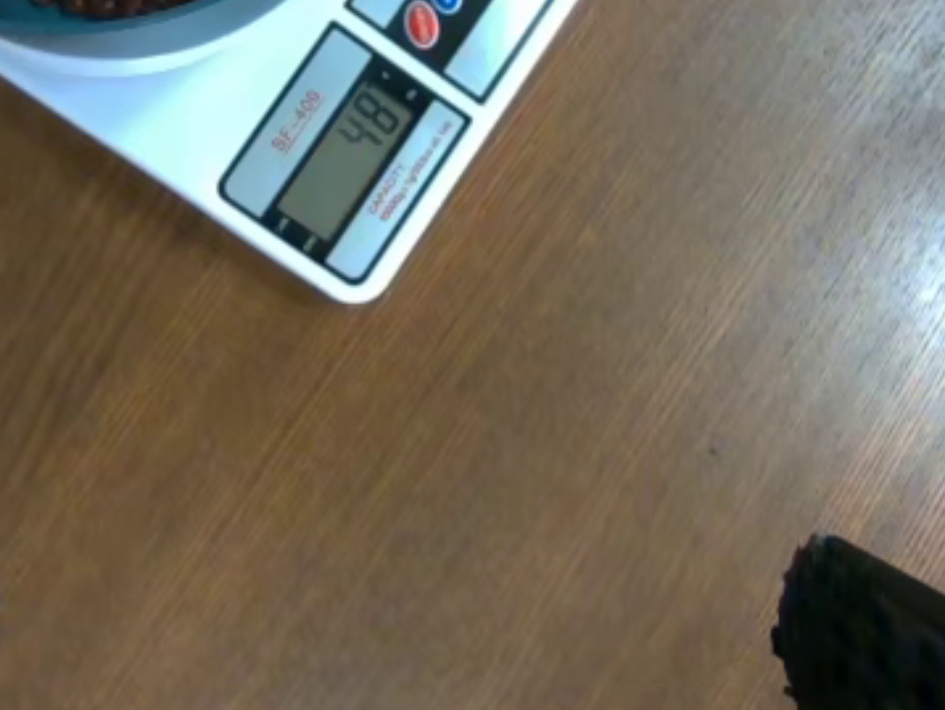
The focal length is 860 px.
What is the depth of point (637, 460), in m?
0.29
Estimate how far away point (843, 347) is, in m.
0.30
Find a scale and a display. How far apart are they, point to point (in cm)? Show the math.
Scale: pixel (312, 130), depth ≈ 27.7 cm
Display: pixel (365, 130), depth ≈ 27.9 cm
Gap across the image ≈ 1.7 cm
Depth gap = 27.9 − 27.7 = 0.2 cm
Distance = √(gap across the image² + depth gap²) = √(1.7² + 0.2²) = 1.7 cm
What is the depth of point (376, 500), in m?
0.28
